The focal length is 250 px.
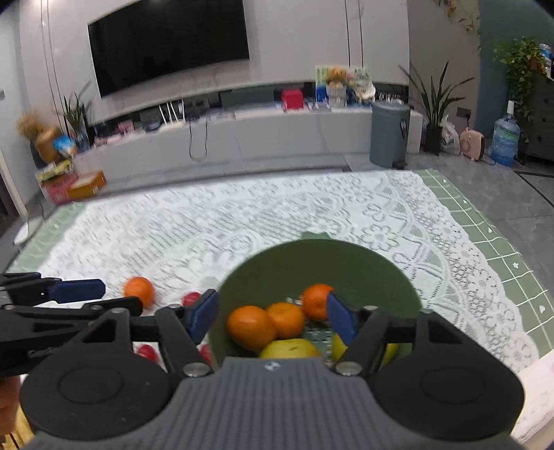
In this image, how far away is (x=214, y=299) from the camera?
4.78 inches

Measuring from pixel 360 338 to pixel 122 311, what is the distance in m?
0.083

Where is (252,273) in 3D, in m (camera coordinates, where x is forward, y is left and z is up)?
(0.280, 0.022, -0.044)

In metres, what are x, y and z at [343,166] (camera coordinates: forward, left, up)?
(1.571, -0.449, 0.421)

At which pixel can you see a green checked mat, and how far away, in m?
(484, 221), 0.404 m

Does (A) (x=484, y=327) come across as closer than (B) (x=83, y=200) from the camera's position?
Yes

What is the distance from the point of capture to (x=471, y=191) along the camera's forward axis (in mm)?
1245

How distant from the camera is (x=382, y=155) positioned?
59.31 inches

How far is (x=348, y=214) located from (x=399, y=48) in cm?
183.1

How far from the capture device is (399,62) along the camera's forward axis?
1.474 m

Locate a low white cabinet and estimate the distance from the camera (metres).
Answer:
(242, 138), 1.662 metres

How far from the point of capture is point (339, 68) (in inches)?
60.47

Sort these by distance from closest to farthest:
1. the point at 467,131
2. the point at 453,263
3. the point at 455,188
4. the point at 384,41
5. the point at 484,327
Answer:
the point at 484,327 < the point at 453,263 < the point at 455,188 < the point at 384,41 < the point at 467,131

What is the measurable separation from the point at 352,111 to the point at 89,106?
2136 mm

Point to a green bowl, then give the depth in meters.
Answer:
(345, 255), 0.283 meters

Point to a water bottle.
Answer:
(505, 140)

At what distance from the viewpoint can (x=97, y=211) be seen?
586 millimetres

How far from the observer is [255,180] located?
1.956 feet

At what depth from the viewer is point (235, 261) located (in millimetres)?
395

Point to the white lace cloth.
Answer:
[242, 221]

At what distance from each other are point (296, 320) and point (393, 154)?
1.525 m

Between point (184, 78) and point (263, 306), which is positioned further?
point (184, 78)

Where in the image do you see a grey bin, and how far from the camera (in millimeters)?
(390, 134), 1389 millimeters
